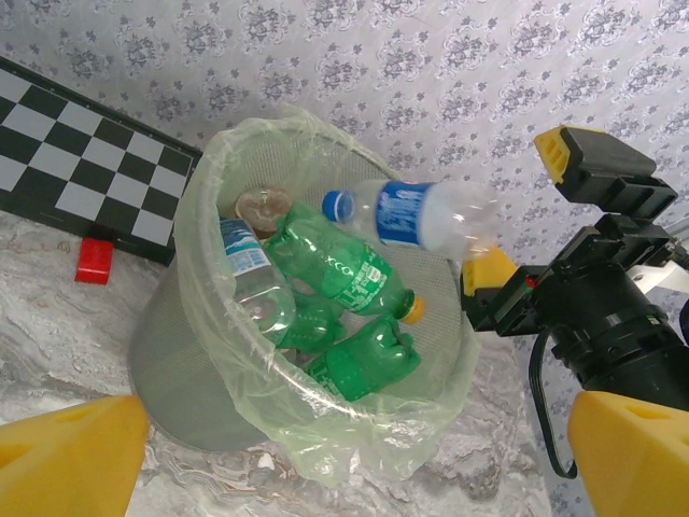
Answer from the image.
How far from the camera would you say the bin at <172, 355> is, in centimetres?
About 36cm
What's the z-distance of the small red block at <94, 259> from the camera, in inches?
About 19in
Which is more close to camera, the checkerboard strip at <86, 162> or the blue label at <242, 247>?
The blue label
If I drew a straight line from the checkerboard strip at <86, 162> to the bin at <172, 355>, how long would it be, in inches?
About 12in
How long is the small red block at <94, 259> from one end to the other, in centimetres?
About 5cm
